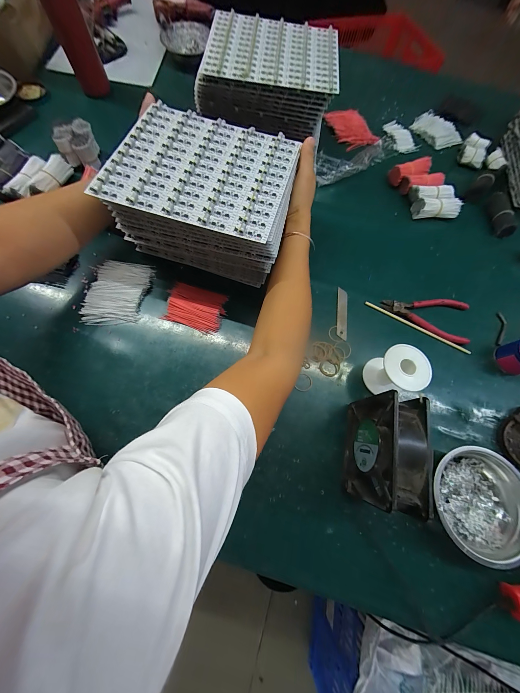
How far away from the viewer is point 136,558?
0.108m

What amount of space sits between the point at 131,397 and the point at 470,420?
0.519m

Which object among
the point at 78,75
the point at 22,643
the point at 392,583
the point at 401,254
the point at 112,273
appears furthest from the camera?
the point at 78,75

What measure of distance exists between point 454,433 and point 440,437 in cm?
2.2

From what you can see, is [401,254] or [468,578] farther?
[401,254]

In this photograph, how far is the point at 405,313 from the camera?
16.72 inches

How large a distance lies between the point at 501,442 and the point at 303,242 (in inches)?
16.61

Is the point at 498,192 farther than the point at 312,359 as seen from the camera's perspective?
Yes

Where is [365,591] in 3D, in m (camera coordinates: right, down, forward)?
(0.128, 0.295, 0.292)

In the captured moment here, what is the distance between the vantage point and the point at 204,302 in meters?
0.406

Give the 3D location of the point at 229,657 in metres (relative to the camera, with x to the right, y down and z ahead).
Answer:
(-0.098, 1.003, 0.781)

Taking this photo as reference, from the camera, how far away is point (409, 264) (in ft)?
1.559

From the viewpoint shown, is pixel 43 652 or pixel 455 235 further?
pixel 455 235

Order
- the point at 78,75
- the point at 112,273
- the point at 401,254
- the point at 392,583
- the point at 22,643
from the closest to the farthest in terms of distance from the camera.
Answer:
the point at 22,643 < the point at 392,583 < the point at 112,273 < the point at 401,254 < the point at 78,75

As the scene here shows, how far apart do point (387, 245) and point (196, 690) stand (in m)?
1.339

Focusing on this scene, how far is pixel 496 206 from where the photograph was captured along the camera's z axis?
489 mm

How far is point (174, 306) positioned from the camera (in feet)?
1.321

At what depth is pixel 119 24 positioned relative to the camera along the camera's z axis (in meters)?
0.672

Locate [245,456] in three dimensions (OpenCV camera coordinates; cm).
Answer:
(-1.1, 8.4, 18.6)

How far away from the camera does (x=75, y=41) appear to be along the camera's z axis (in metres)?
0.504

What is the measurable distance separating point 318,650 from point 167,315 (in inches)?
43.46

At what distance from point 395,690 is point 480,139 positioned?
113.5 centimetres

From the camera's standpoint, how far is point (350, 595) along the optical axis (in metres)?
0.289
